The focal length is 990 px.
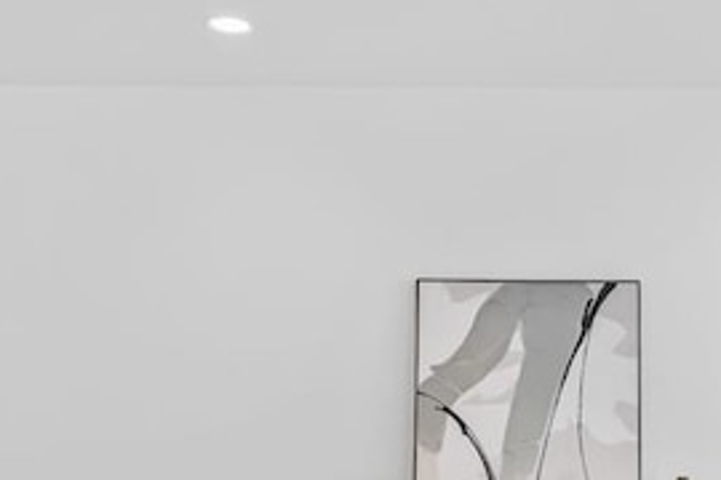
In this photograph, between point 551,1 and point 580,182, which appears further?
point 580,182

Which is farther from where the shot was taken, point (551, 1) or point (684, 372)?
point (684, 372)

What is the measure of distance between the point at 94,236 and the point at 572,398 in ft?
7.35

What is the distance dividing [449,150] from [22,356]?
210 centimetres

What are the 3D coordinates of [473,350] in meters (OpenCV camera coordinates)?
(0.50, 0.48, 4.29)

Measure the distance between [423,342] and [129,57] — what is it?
65.7 inches

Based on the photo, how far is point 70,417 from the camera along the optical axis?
4531mm

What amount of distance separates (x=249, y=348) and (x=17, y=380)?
103 cm

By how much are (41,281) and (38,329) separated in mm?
213

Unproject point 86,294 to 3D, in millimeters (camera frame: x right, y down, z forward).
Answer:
(-1192, 259, 4611)

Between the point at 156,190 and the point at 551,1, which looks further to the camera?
the point at 156,190

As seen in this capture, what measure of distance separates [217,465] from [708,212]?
8.05ft

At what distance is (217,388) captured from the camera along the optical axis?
4469 mm

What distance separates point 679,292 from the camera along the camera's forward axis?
13.9 feet

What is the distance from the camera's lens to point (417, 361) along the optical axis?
4.32 metres

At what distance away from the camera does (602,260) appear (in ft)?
14.2

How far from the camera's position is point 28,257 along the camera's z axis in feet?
15.3

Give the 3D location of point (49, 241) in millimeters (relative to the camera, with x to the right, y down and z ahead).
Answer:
(-1358, 25, 4678)

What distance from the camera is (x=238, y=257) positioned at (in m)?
4.55

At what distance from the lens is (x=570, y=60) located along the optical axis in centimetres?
404

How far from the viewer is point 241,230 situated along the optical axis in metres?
4.58
